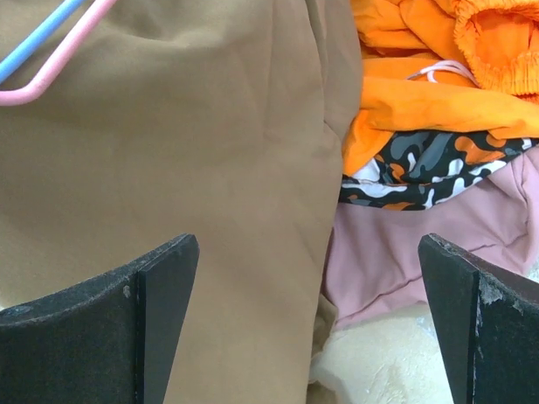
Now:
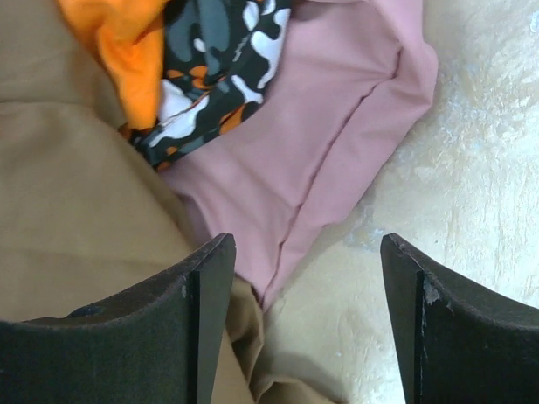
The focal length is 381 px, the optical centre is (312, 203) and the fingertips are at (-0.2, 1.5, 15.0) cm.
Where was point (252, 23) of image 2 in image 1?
[453, 169]
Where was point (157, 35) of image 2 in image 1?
[389, 135]
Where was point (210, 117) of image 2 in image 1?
[395, 198]
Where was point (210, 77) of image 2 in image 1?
[409, 177]
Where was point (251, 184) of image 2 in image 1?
[379, 247]
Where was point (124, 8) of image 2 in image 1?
[397, 117]
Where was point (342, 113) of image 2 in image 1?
[469, 245]
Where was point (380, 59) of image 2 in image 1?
[504, 234]
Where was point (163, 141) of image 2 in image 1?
[355, 189]
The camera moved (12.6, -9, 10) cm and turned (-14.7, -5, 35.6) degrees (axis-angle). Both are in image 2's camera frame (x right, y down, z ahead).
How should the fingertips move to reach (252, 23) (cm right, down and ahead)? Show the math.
In image 1: (453, 169)
Lens distortion: small
Without the rotation = (453, 169) rotated by (14.7, 5, -35.6) degrees = (420, -30)
Parallax in x = 420 - 252 = 168 px
Pixels from centre = 420 - 312 = 108 px
Depth = (focal length * move right - pixels from centre * move ahead) / parallax = (381 * 12.6 - 108 * 10) / 168 = (4800.6 - 1080) / 168 = 3720.6 / 168 = 22.1 cm
Right of the camera = (x - centre x) * depth / focal length = (252 - 312) * 22.1 / 381 = -3.5 cm
Down from the camera = (y - centre y) * depth / focal length = (23 - 203) * 22.1 / 381 = -10.4 cm
Offset = (right, down, depth) - fingertips = (-3.5, -10.4, 22.1) - (-0.2, 1.5, 15.0) = (-3.3, -11.9, 7.1) cm
Between the fingers? no
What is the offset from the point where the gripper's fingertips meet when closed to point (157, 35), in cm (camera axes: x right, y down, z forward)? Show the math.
In image 1: (389, 135)
Lens distortion: small
Without the rotation = (389, 135) rotated by (14.7, 5, -35.6) degrees = (339, -17)
Parallax in x = 339 - 157 = 182 px
Pixels from centre = 339 - 312 = 27 px
Depth = (focal length * move right - pixels from centre * move ahead) / parallax = (381 * 12.6 - 27 * 10) / 182 = (4800.6 - 270) / 182 = 4530.6 / 182 = 24.9 cm
Right of the camera = (x - centre x) * depth / focal length = (157 - 312) * 24.9 / 381 = -10.1 cm
Down from the camera = (y - centre y) * depth / focal length = (35 - 203) * 24.9 / 381 = -11.0 cm
Offset = (right, down, depth) - fingertips = (-10.1, -11.0, 24.9) - (-0.2, 1.5, 15.0) = (-9.9, -12.5, 9.9) cm
Between the fingers? no
